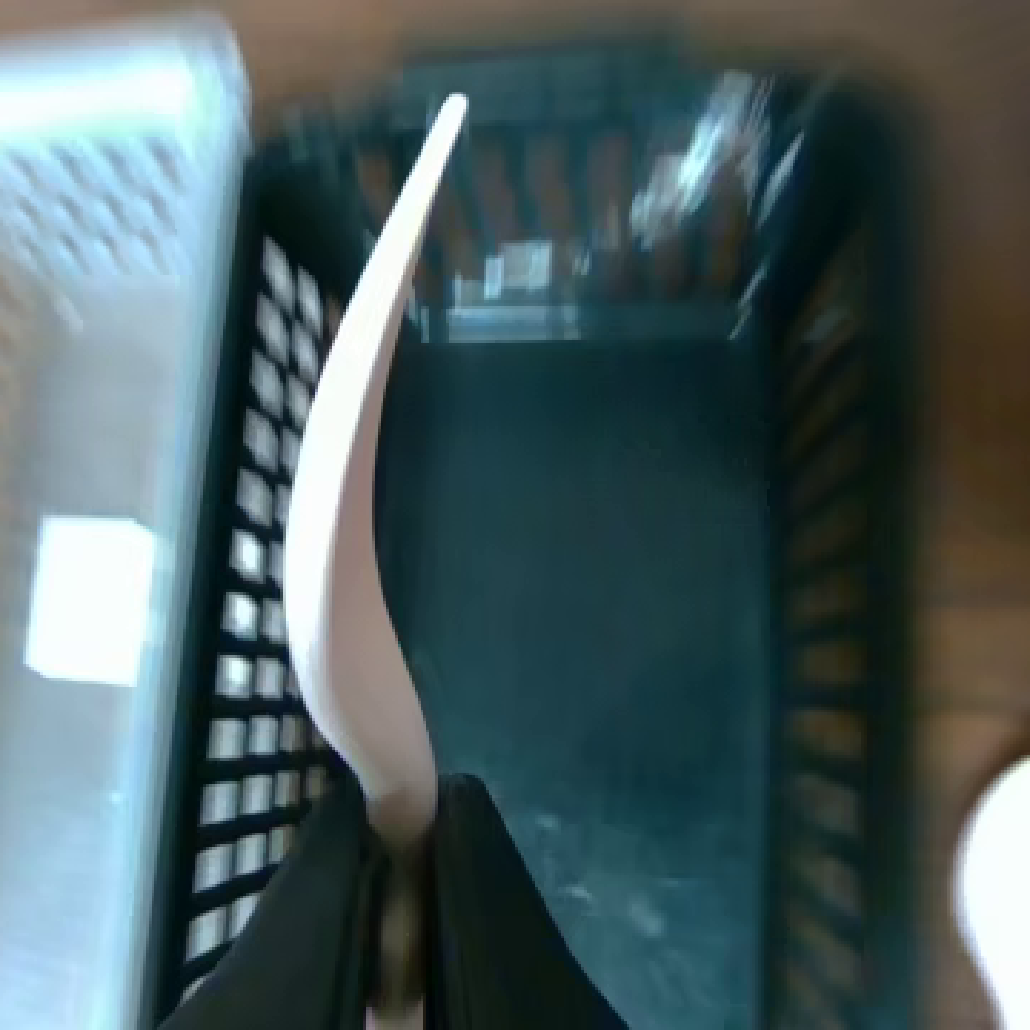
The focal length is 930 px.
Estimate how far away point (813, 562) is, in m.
0.183
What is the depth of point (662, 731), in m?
0.206
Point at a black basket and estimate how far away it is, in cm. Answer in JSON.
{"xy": [648, 442], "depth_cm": 21.8}
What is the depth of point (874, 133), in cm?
14.3
